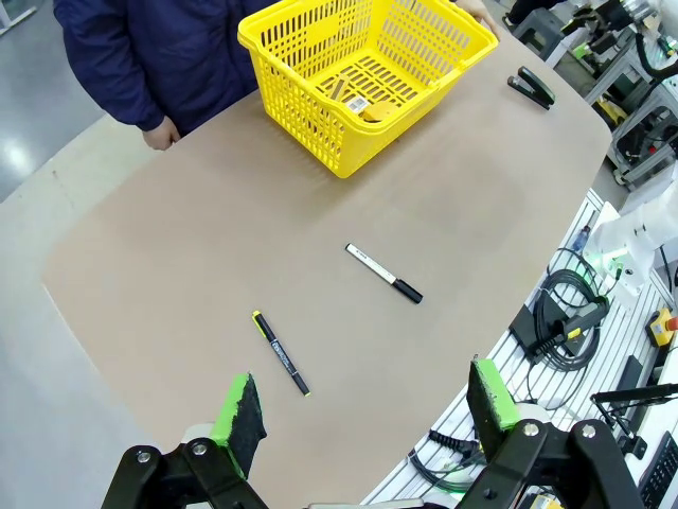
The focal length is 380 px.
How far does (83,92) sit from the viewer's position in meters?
1.578

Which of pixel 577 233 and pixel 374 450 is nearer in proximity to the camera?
pixel 374 450

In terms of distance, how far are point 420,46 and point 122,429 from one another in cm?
150.8

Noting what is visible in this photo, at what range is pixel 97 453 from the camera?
3.660 feet

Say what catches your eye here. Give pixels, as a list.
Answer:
- basket (456, 54)

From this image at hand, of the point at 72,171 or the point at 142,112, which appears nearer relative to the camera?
the point at 142,112

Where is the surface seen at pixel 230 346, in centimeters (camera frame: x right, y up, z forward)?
(-14.8, -11.9, 50.0)

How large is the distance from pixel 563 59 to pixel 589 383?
2.806 meters

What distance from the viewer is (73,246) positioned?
50.0cm

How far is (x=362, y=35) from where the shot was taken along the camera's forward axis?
2.161 ft

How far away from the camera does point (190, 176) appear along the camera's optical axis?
22.26 inches

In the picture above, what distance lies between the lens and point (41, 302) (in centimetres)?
124.3

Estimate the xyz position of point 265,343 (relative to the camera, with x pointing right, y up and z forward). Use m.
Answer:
(-0.101, -0.115, 0.509)

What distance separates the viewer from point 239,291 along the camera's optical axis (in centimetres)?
52.6

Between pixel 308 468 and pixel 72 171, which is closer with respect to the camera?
pixel 308 468

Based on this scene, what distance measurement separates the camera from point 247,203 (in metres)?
0.569

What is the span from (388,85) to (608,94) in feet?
7.393

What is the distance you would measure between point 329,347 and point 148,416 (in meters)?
0.274
